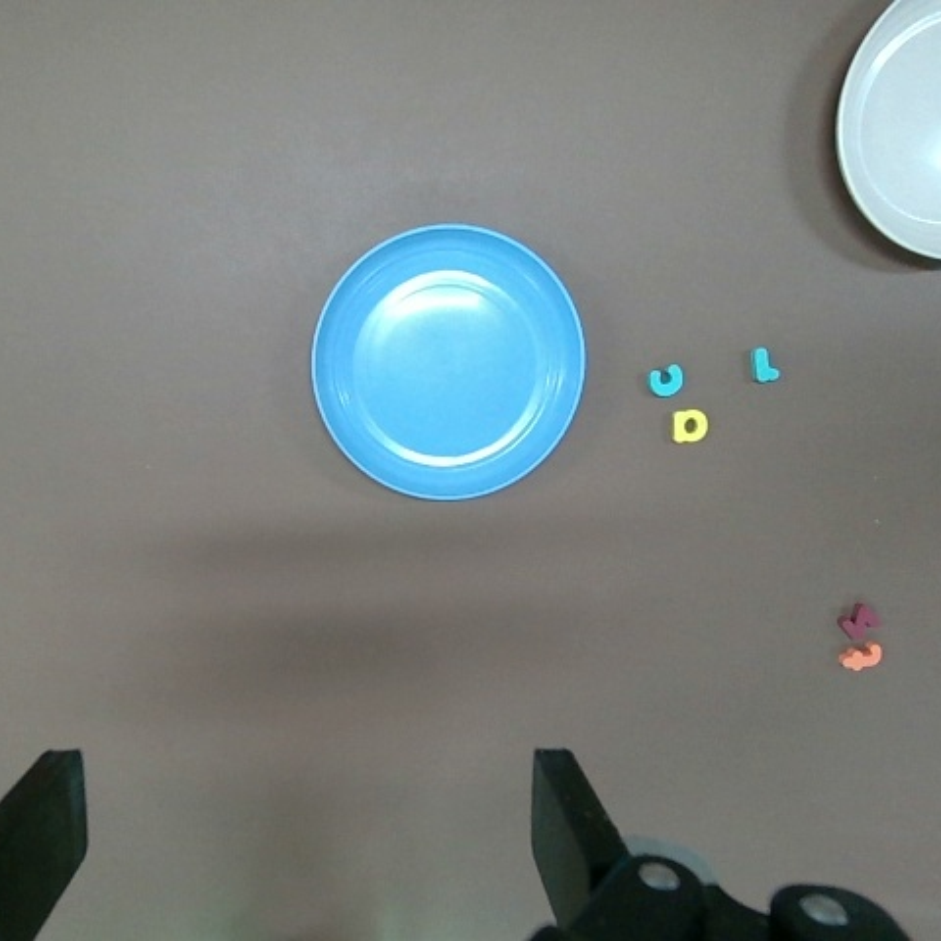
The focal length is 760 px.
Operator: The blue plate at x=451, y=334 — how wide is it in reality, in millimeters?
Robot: Approximately 196mm.
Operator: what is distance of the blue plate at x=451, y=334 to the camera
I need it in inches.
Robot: Approximately 22.2in.
